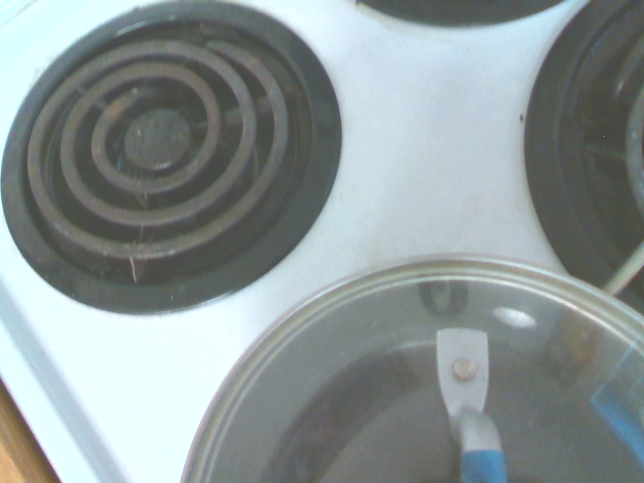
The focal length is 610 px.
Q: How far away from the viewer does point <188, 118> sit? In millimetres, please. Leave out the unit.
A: 322
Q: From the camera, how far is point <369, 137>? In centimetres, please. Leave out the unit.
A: 31.3
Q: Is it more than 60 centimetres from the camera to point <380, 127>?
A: No.
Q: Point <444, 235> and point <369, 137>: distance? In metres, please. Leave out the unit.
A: 0.065
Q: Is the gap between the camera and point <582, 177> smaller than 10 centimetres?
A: No.
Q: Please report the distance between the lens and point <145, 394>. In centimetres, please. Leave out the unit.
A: 28.1
